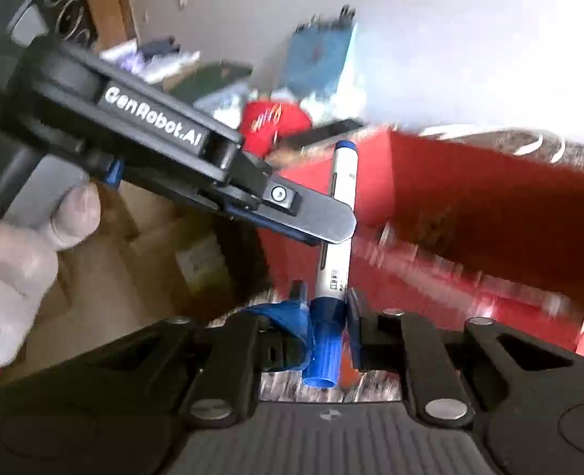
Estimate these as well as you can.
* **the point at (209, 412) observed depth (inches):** 2.3
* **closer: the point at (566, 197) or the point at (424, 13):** point at (566, 197)
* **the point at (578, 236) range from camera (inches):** 11.7
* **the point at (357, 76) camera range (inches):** 37.5
